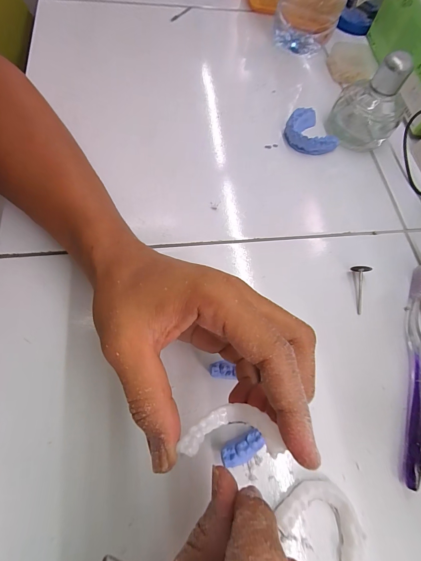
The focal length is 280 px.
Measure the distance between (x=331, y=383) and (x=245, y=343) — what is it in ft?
0.452

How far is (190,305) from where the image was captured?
0.149 meters

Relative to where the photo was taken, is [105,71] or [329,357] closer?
[329,357]

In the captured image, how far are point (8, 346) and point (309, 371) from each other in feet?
0.750

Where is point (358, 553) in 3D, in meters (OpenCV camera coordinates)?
(0.095, 0.175, 0.178)

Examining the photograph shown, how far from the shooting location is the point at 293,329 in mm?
157

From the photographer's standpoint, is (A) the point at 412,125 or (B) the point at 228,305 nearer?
(B) the point at 228,305

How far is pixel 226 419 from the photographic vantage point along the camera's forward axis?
0.515ft

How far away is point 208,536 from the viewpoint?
5.07 inches

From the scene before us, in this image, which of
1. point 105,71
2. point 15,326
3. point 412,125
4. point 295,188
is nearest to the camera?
point 15,326

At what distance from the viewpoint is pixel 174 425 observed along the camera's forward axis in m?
0.140

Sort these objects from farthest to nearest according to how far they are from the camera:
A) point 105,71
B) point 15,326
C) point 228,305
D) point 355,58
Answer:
point 105,71 → point 355,58 → point 15,326 → point 228,305

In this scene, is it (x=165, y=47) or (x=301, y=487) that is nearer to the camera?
(x=301, y=487)

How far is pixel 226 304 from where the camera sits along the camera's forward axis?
142 mm

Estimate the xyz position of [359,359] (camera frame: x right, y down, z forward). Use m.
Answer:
(0.130, 0.068, 0.240)

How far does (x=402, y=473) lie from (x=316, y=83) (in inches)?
19.76

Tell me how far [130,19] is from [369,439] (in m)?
0.609

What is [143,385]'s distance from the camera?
0.461 ft

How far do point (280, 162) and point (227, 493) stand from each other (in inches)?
26.02

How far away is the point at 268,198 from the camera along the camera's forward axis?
756 millimetres

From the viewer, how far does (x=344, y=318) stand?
0.824ft

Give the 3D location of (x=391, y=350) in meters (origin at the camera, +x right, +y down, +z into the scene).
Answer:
(0.159, 0.062, 0.243)

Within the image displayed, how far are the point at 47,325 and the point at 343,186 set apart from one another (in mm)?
640
